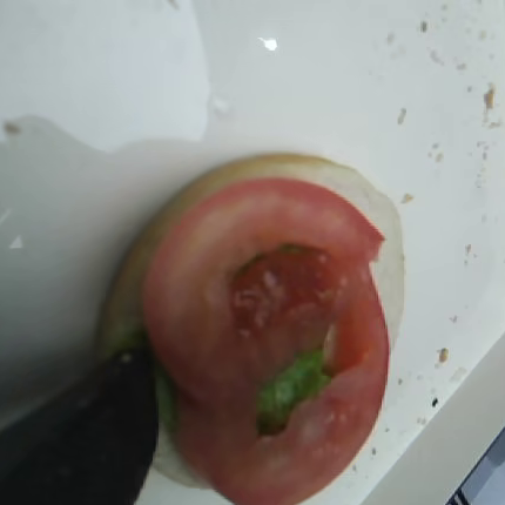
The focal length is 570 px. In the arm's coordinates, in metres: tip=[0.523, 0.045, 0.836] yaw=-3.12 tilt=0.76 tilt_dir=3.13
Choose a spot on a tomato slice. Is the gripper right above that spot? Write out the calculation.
Tomato slice: pixel (258, 282)
Spot straight below the gripper: (281, 352)
Offset right in the picture: about -0.003 m
Offset up in the picture: about 0.017 m
Picture right, in the arm's axes = (cos(yaw), sin(yaw)) = (cos(-3.12), sin(-3.12)) = (-1.000, -0.022)
Picture up, in the arm's axes = (-sin(yaw), cos(yaw)) = (0.022, -1.000)
Move = offset right * picture right + offset up * picture up = -0.003 * (-1.000, -0.022) + 0.017 * (0.022, -1.000) = (0.003, -0.017) m
Goal = tip + move = (0.523, 0.045) + (0.003, -0.017) = (0.526, 0.028) m
Length of the move = sqrt(0.003^2 + (-0.017)^2) = 0.017 m
Lined up (within 0.02 m)? 0.017 < 0.02, so yes
